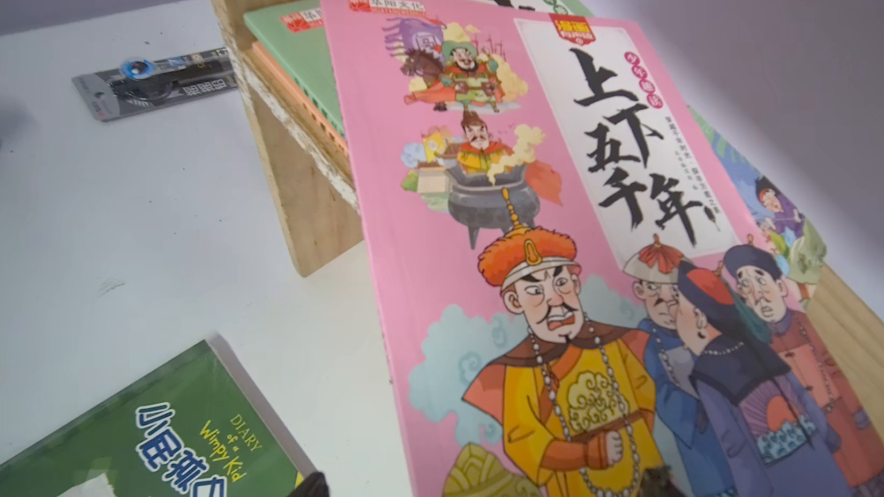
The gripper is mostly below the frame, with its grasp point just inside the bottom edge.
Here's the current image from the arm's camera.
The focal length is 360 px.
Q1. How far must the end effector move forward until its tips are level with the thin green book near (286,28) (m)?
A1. Estimated 0.114 meters.

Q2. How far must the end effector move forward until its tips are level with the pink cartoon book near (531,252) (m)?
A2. Estimated 0.053 meters.

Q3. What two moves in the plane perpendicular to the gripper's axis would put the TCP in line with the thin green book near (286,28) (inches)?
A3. The in-plane displacement from the gripper axis to the thin green book near (286,28) amounts to 3.2 inches left and 4.4 inches up.

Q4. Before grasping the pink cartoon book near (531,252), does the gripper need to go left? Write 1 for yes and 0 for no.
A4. 0

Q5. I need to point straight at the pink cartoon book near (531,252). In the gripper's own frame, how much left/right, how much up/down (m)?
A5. The sideways and vertical offset from the gripper's axis to the pink cartoon book near (531,252) is 0.016 meters right and 0.043 meters up.

